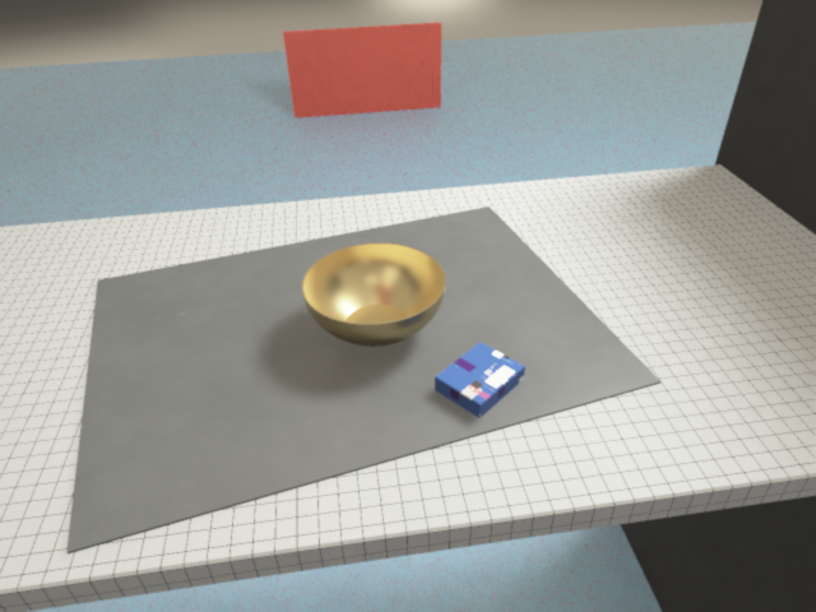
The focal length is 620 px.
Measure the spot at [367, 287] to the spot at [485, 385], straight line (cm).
17.6 centimeters
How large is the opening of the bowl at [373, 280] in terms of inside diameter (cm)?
12.7 centimeters
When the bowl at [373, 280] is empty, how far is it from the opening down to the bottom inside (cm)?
5.0 centimeters
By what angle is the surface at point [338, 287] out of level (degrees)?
51°
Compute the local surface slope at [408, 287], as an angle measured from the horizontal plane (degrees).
47°
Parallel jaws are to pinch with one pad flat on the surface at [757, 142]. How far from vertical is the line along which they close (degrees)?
90°
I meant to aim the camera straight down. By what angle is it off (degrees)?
53°
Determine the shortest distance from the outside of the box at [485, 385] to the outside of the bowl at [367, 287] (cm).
4.1 centimeters
